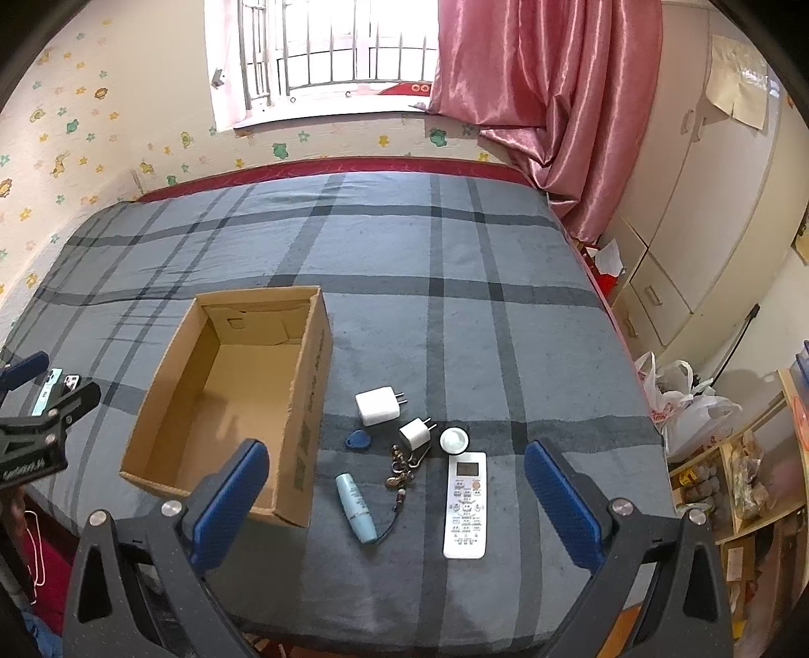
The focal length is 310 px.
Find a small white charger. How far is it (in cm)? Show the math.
Pixel: (377, 405)
Edges: (377, 388), (387, 420)
Span in pixels = sqrt((387 - 377)^2 + (420 - 388)^2) = 34 px
Real span ≈ 4.5 cm
Distance = focal length * real span / span in pixels = 310 * 4.5 / 34 = 41.0 cm
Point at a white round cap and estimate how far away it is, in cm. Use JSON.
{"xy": [453, 439], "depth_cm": 36.3}
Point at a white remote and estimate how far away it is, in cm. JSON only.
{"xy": [464, 531], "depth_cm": 30.5}
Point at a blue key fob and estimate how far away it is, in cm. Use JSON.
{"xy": [358, 439], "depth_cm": 39.1}
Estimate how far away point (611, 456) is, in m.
0.35
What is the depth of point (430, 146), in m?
1.11
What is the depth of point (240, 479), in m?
0.09
